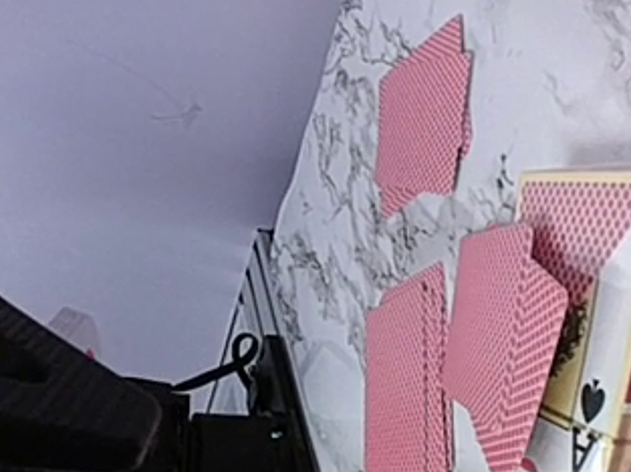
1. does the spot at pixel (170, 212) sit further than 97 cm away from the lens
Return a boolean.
False
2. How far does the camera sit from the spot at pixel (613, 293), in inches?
The spot at pixel (613, 293) sits about 6.8 in away.
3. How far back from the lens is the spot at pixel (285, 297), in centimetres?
Depth: 51.8 cm.
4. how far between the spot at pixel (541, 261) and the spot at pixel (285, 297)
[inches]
Estimated: 12.9 in.
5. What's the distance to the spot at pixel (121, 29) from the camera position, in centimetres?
About 48.3 cm.
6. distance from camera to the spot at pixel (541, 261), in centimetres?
Roughly 20.5 cm.
